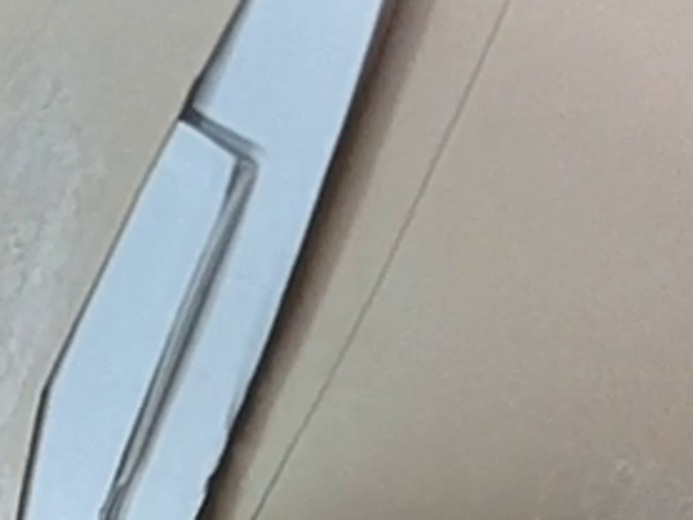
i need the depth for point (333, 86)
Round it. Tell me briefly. Looking through the camera, point (333, 86) is about 0.08 metres away.
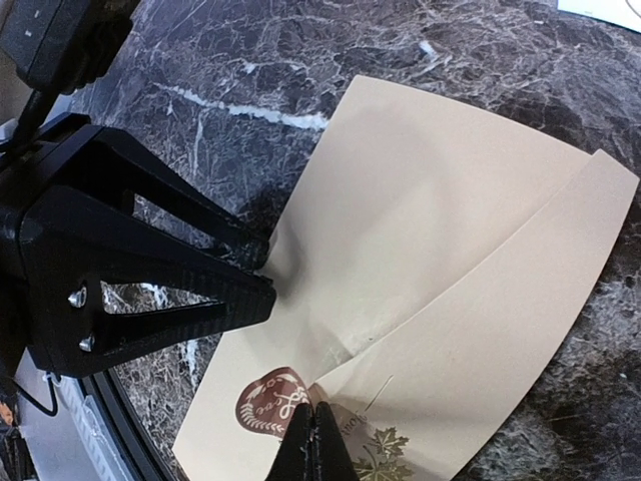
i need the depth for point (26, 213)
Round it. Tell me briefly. Looking through the camera, point (26, 213) is about 0.06 metres away.
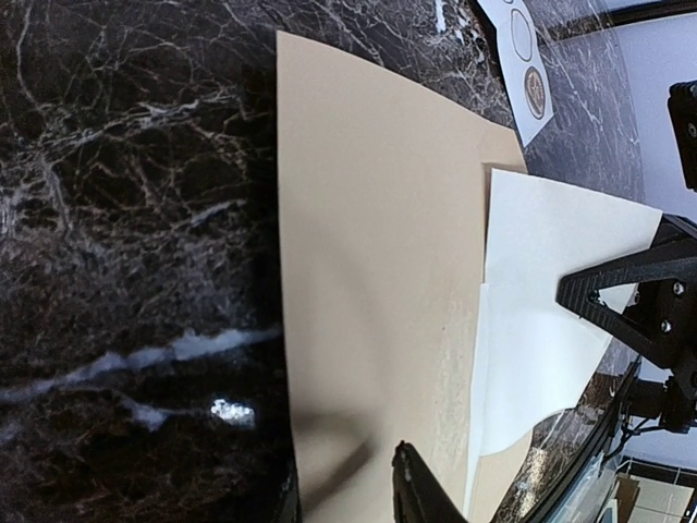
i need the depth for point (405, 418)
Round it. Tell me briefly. Looking through the camera, point (405, 418) is about 0.12 metres away.
